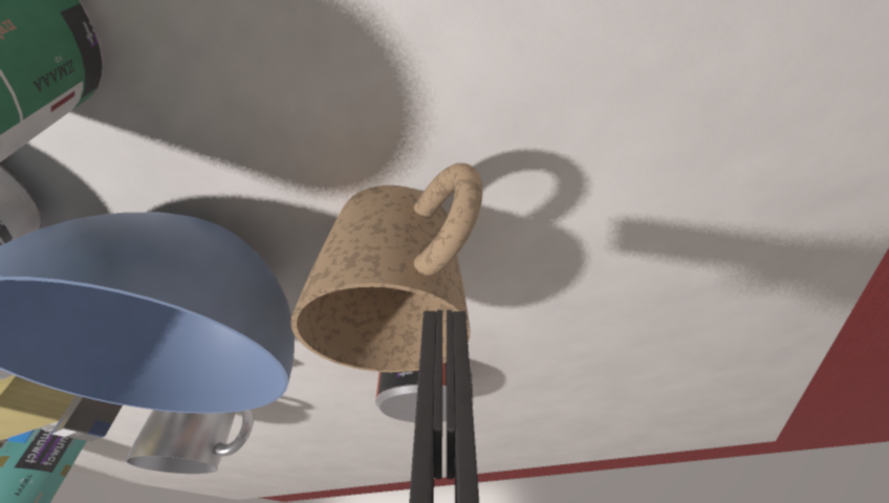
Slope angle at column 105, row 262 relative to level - 85 deg
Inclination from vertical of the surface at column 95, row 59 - 1 deg
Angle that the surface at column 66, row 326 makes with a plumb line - 18 deg
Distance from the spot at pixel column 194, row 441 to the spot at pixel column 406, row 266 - 12.6 inches
